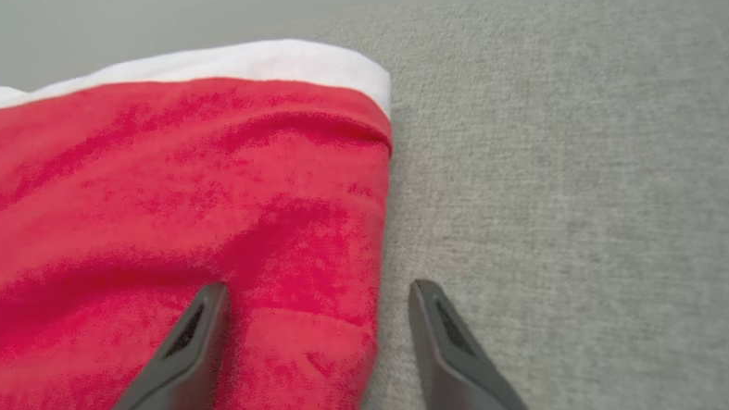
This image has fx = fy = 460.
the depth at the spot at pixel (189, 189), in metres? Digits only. 0.111
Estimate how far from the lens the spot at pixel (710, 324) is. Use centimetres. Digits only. 8.8
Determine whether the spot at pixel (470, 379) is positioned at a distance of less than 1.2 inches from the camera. No.
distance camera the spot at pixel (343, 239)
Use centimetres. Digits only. 10.7
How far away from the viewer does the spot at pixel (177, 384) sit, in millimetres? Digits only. 71
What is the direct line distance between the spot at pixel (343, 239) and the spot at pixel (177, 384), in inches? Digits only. 1.9
